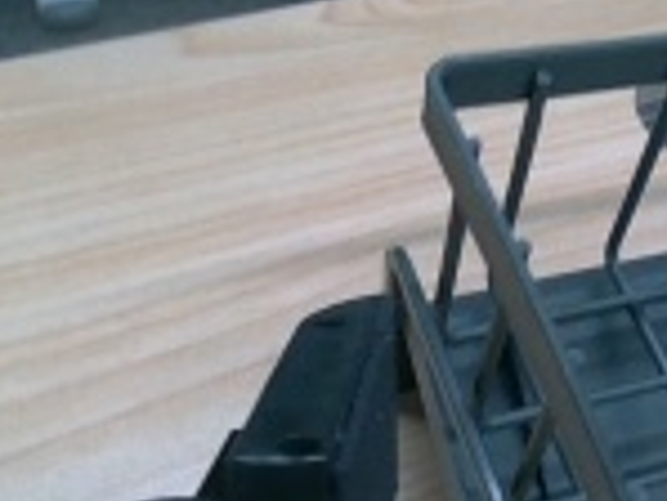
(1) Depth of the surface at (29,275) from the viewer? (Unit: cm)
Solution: 25.5 cm
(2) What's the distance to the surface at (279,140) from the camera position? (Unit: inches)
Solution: 11.3 in
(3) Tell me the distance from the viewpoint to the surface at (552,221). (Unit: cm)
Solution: 27.1 cm
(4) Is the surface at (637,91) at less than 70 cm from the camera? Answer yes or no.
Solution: yes
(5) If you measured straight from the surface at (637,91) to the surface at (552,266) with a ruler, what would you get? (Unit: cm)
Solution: 8.0 cm
